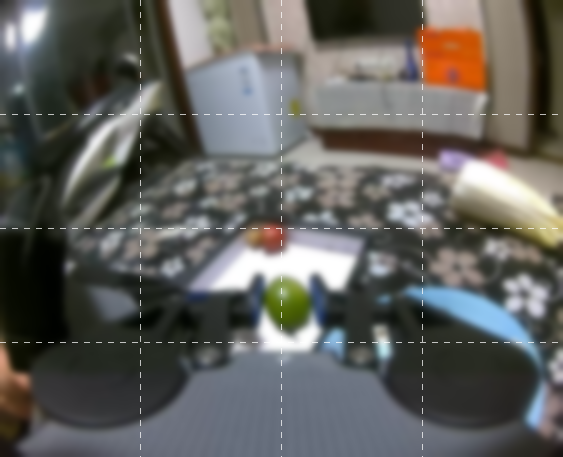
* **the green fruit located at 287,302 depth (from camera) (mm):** 124
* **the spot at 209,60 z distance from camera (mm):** 1717
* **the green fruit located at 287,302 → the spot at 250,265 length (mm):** 223
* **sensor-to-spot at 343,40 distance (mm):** 1705
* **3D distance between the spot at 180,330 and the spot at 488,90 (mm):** 2143
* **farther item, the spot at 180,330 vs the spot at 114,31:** spot at 114,31
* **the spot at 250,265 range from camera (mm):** 340
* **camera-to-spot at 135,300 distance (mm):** 162
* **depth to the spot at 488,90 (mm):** 1286
